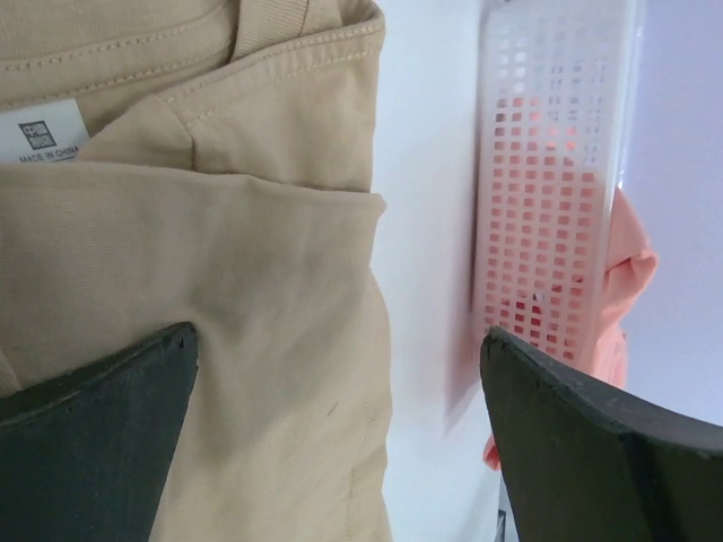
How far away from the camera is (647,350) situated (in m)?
0.593

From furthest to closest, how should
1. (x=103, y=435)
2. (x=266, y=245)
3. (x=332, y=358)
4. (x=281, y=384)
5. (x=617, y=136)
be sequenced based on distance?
(x=617, y=136), (x=332, y=358), (x=281, y=384), (x=266, y=245), (x=103, y=435)

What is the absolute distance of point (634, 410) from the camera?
83 mm

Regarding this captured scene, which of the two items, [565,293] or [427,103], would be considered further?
[565,293]

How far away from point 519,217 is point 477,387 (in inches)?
7.54

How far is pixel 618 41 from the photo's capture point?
12.10 inches

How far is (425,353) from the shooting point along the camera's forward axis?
339 millimetres

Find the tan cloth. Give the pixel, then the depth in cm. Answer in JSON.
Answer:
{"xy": [160, 226], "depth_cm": 12.5}

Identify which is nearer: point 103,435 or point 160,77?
point 103,435

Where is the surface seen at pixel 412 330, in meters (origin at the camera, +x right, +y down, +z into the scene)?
(0.033, 0.038, 0.313)

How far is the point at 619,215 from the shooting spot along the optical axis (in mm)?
322

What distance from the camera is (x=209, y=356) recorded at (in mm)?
147

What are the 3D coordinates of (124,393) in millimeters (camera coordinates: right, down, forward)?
(-50, 26, 103)

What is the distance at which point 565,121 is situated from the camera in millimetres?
342

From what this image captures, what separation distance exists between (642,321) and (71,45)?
638 millimetres

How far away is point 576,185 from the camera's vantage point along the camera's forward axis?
13.59 inches

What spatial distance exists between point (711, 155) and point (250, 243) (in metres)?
0.551

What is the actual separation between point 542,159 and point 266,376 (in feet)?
0.910
